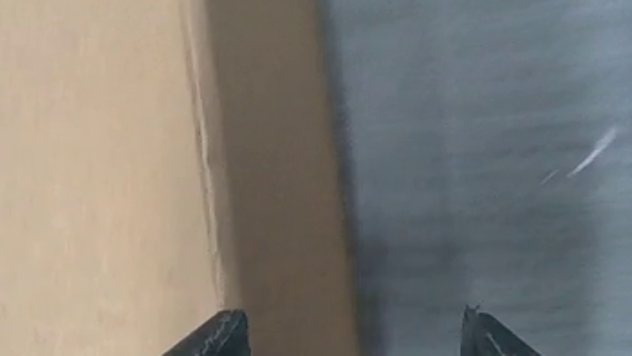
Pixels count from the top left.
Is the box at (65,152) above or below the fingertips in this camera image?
above

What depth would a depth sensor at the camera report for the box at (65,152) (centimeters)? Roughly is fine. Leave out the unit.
17

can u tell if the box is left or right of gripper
left

